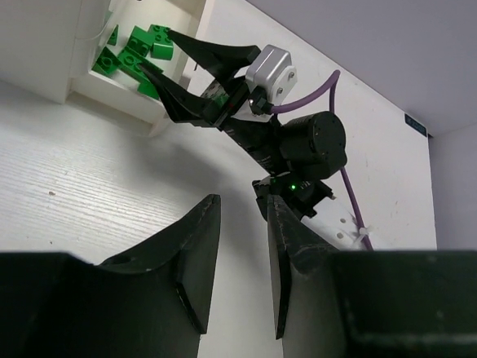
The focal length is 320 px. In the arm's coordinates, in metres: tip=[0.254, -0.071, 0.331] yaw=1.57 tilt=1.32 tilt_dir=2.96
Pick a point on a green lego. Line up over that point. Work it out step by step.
Green lego: pixel (108, 64)
Where the gripper would land: (100, 256)
Offset right in the picture ≈ -0.041 m (measured in the arm's xy plane; from this camera angle, the point appears right of the landing spot)
Offset up in the picture ≈ 0.251 m
Picture right, in the arm's axes = (cos(yaw), sin(yaw)) = (cos(1.57), sin(1.57)) = (0.001, 1.000)
Picture up, in the arm's axes = (-sin(yaw), cos(yaw)) = (-1.000, 0.001)
Move = offset right * picture right + offset up * picture up = -0.041 * (0.001, 1.000) + 0.251 * (-1.000, 0.001) = (-0.251, -0.041) m
Target = tip + move = (0.254, -0.071) + (-0.251, -0.041) = (0.003, -0.112) m
Length of the move = sqrt((-0.251)^2 + (-0.041)^2) = 0.254 m
Lined up already (within 0.02 m)? 0.254 >= 0.02, so no
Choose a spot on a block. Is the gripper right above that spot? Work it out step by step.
Block: pixel (129, 59)
Where the gripper would land: (100, 256)
Offset right in the picture ≈ -0.014 m (measured in the arm's xy plane; from this camera angle, the point appears right of the landing spot)
Offset up in the picture ≈ 0.275 m
Picture right, in the arm's axes = (cos(yaw), sin(yaw)) = (cos(1.57), sin(1.57)) = (0.001, 1.000)
Picture up, in the arm's axes = (-sin(yaw), cos(yaw)) = (-1.000, 0.001)
Move = offset right * picture right + offset up * picture up = -0.014 * (0.001, 1.000) + 0.275 * (-1.000, 0.001) = (-0.275, -0.014) m
Target = tip + move = (0.254, -0.071) + (-0.275, -0.014) = (-0.021, -0.085) m
Length of the move = sqrt((-0.275)^2 + (-0.014)^2) = 0.275 m
Lined up (within 0.02 m)? 0.275 >= 0.02, so no
